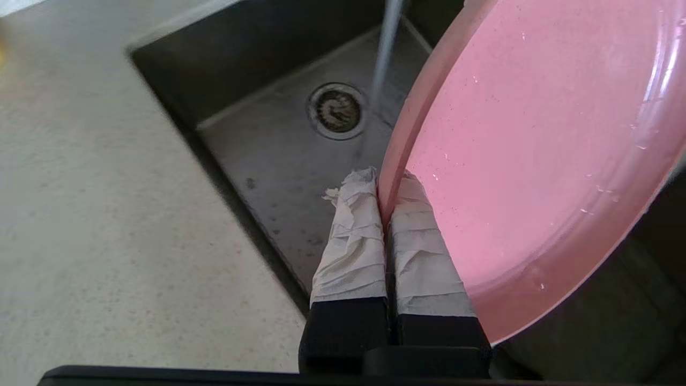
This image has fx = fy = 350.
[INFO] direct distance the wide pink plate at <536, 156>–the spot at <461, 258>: 0.063 m
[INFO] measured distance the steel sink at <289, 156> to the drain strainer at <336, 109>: 0.124 m
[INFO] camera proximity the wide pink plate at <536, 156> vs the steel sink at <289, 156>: the wide pink plate
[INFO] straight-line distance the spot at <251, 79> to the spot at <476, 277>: 0.499 m
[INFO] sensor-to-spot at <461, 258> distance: 0.178 m
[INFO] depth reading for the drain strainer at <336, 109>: 0.631 m
